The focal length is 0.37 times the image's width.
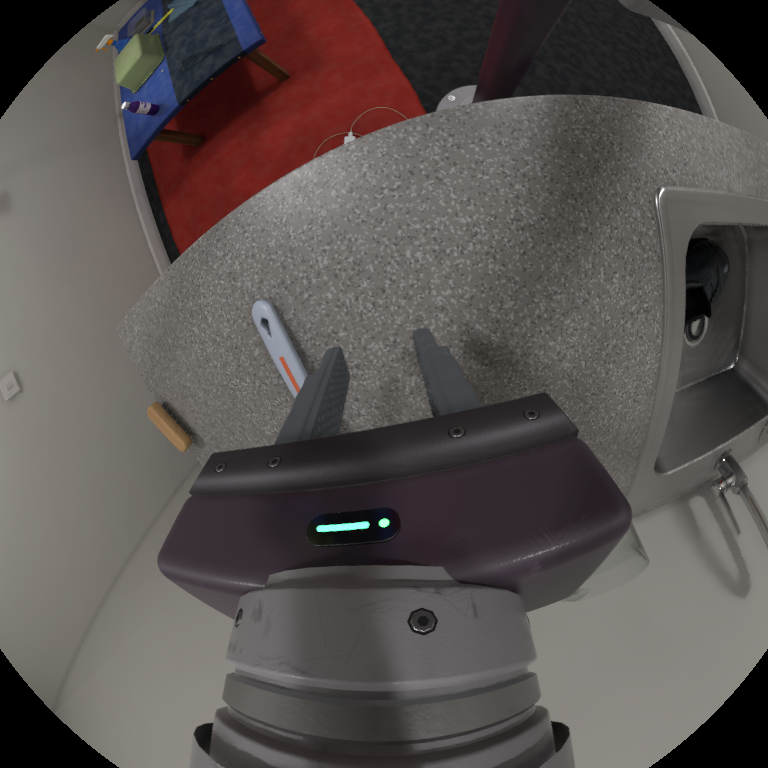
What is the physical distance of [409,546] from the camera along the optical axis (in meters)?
0.04

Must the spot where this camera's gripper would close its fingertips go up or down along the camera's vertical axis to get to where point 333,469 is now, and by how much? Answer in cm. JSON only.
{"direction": "down", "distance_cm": 4.1}

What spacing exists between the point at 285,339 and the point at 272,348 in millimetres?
18

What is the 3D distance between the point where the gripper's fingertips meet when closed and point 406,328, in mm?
71

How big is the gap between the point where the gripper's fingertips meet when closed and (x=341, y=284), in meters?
0.09

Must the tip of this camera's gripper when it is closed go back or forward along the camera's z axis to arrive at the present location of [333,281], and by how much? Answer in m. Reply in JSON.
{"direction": "forward", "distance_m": 0.048}

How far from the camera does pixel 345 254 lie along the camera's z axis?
0.718 feet

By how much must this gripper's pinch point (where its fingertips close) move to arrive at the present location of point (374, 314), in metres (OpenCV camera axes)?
(-0.006, -0.042, 0.058)

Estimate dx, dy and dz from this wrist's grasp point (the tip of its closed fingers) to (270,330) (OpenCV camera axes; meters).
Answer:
(-0.107, -0.032, 0.069)

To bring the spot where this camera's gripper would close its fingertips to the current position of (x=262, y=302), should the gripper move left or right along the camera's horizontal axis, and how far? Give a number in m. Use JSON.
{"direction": "left", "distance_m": 0.114}

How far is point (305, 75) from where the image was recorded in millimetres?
633

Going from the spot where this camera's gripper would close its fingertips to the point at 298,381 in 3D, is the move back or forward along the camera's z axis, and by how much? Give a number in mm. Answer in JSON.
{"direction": "forward", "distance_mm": 85}

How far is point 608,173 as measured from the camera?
0.13 meters

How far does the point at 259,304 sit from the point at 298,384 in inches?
3.48

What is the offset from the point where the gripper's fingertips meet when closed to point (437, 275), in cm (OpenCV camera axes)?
(4.6, -6.9, 3.1)

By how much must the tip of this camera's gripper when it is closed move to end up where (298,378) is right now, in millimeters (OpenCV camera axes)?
(-82, 14, 84)

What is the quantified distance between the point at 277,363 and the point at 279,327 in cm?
3.7

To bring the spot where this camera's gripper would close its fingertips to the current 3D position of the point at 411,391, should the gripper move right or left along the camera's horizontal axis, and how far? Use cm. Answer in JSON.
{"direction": "right", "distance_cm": 3.0}

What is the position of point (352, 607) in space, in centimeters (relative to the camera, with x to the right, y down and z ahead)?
(-0.4, 3.0, 2.9)

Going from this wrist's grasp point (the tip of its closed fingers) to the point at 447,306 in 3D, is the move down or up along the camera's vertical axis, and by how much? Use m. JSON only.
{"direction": "up", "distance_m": 0.046}
